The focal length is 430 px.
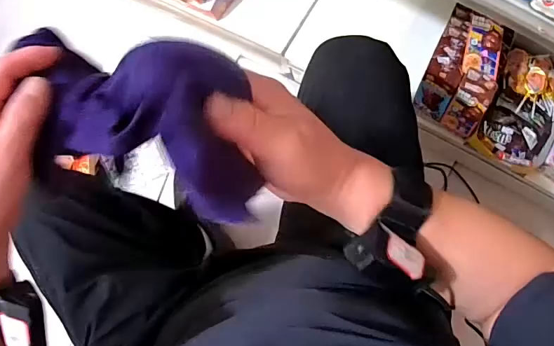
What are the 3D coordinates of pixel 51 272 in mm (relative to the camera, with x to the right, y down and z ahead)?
(-273, 127, 466)

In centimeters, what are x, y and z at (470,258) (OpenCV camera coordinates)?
(14.9, 6.9, 30.7)

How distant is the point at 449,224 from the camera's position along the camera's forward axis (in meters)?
0.307

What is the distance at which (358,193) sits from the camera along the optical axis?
298mm

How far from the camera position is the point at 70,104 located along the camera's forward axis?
10.14 inches

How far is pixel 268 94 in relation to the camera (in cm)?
27.0

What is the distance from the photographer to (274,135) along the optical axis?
25.3 centimetres

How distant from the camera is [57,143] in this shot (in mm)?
264

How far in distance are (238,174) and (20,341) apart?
0.206 metres

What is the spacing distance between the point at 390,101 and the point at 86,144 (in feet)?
1.204

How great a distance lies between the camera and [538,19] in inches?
16.85

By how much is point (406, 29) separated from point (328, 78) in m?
0.473

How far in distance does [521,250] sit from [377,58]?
0.987ft

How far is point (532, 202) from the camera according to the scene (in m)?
0.878

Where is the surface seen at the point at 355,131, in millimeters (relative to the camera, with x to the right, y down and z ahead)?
(89, -47, 487)

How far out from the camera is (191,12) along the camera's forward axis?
910 millimetres
